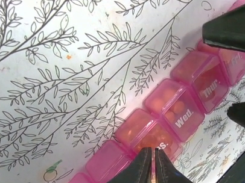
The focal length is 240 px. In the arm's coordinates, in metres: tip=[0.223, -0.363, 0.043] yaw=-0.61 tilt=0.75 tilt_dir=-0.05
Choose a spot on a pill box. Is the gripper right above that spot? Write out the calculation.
Pill box: pixel (174, 108)
Where the gripper would land: (150, 152)
Gap right in the picture ~ 0.022 m
Gap up in the picture ~ 0.024 m
Picture right, in the arm's axes = (cos(yaw), sin(yaw)) = (cos(-0.61), sin(-0.61)) = (0.820, -0.573)
Picture up, in the arm's axes = (-sin(yaw), cos(yaw)) = (0.573, 0.820)
Move = gap right * picture right + gap up * picture up = 0.022 * (0.820, -0.573) + 0.024 * (0.573, 0.820) = (0.032, 0.007) m
Goal = tip + move = (0.223, -0.363) + (0.032, 0.007) = (0.255, -0.356) m
Length of the move = sqrt(0.032**2 + 0.007**2) = 0.033 m
Lined up (within 0.02 m)? 0.033 >= 0.02, so no
